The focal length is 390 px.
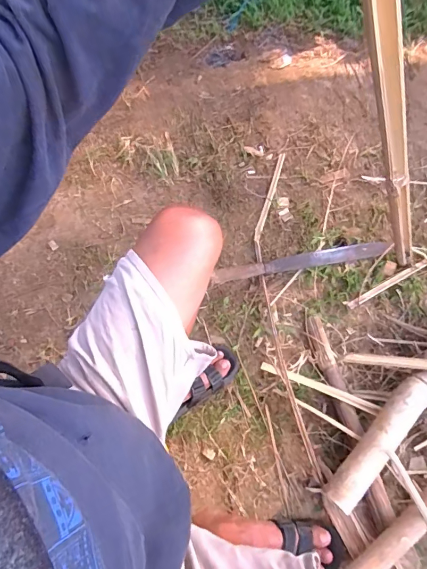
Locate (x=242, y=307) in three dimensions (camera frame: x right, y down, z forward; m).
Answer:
(0.071, 0.056, 0.930)

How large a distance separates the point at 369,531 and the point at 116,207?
0.942 metres

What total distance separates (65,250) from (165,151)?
39.0 cm

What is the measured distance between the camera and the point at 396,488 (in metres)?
0.732

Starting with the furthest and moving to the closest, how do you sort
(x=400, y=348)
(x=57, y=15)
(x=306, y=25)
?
1. (x=306, y=25)
2. (x=400, y=348)
3. (x=57, y=15)

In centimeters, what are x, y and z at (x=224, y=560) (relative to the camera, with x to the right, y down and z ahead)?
(1.6, 35.9, 50.2)

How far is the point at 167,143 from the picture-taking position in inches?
45.11

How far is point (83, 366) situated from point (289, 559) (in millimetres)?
369

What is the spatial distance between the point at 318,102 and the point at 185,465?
3.468 ft

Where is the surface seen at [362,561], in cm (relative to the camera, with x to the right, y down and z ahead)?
(25.3, 46.8, 63.7)

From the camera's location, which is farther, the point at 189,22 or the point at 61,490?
the point at 189,22

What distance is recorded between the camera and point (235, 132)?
115.4 cm

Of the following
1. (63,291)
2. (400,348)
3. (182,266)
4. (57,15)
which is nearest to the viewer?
(57,15)

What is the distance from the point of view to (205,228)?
52.3 centimetres

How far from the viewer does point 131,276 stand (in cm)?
51.7

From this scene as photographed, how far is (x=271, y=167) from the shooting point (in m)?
1.074

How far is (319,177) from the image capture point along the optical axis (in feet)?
3.427

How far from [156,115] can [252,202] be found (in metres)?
0.438

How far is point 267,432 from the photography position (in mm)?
811

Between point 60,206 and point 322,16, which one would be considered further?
point 322,16

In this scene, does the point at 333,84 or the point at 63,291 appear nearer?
the point at 63,291

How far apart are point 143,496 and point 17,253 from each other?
84.1cm

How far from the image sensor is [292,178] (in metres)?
1.057
